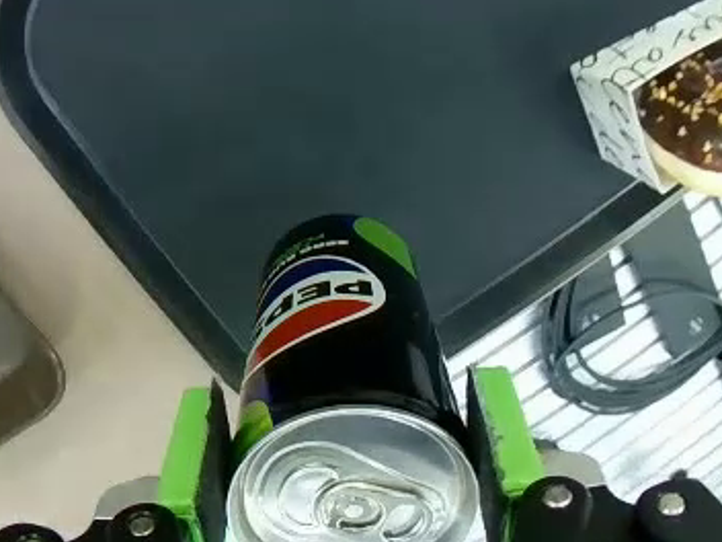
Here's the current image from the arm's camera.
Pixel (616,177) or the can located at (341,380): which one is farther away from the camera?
pixel (616,177)
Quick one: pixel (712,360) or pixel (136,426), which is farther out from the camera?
pixel (712,360)
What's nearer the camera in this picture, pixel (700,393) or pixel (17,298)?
pixel (17,298)
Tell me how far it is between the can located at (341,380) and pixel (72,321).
about 23.3 cm
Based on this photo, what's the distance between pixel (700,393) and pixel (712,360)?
about 3.6 cm
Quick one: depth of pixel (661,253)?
about 56.0 cm
